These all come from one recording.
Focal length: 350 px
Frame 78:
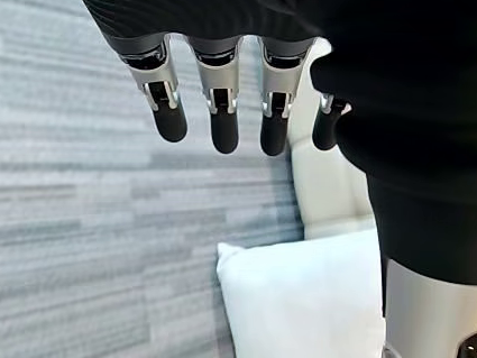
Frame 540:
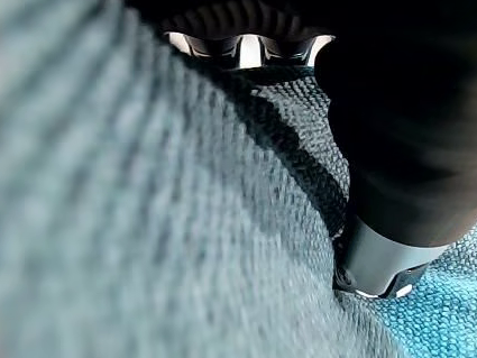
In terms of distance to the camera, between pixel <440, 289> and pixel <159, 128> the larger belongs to pixel <440, 289>.
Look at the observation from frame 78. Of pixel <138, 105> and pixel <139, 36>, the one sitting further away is pixel <138, 105>.
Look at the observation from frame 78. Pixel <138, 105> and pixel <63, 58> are 14.6cm apart.
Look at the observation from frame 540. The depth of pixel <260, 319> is 5.9cm.
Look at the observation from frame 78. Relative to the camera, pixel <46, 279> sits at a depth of 55.7cm.
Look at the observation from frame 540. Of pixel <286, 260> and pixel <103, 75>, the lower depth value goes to pixel <103, 75>.
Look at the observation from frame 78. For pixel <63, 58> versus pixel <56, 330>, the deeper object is pixel <63, 58>.
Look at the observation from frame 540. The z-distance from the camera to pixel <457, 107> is 4.9cm.
